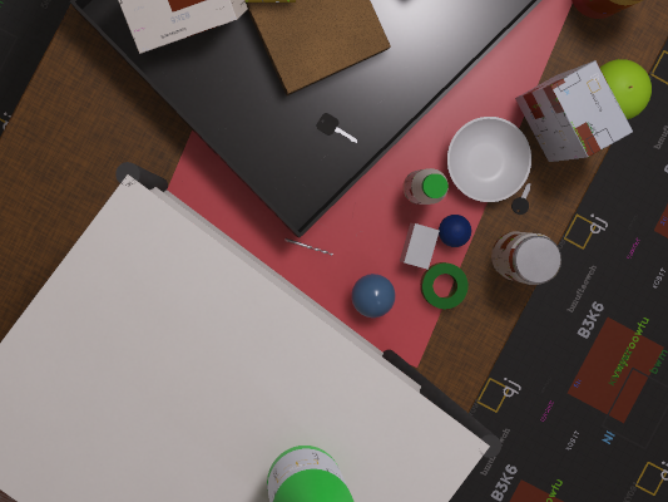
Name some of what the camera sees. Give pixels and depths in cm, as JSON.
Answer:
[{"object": "bowl", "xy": [489, 158], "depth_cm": 164.8}, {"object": "bottle", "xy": [310, 501], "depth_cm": 89.7}, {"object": "box", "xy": [183, 5], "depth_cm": 148.6}, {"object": "key", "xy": [331, 126], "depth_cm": 162.5}]

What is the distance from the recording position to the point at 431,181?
1524mm

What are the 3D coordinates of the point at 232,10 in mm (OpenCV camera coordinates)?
(-120, -283, 1482)

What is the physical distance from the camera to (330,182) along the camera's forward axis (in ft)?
5.349

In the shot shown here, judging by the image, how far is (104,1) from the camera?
1595mm

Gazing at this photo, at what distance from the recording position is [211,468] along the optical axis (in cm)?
102.2

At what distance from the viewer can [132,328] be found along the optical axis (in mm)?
1011

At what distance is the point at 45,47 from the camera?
2.203 metres

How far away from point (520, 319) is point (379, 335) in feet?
2.337

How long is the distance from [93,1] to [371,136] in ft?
1.291

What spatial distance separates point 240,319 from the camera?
3.344ft

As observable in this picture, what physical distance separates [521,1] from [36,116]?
0.643 meters

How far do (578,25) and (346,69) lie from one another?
1.025 feet

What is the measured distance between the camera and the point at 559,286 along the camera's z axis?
90.77 inches

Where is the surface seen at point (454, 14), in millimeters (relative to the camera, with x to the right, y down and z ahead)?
(156, -307, 1638)
